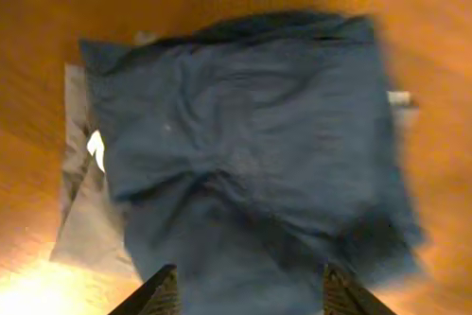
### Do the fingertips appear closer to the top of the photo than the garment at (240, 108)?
No.

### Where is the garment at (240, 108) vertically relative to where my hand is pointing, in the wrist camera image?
0.4 inches up.

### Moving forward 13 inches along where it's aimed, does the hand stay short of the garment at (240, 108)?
No.

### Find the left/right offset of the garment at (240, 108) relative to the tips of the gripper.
0.4 inches left.

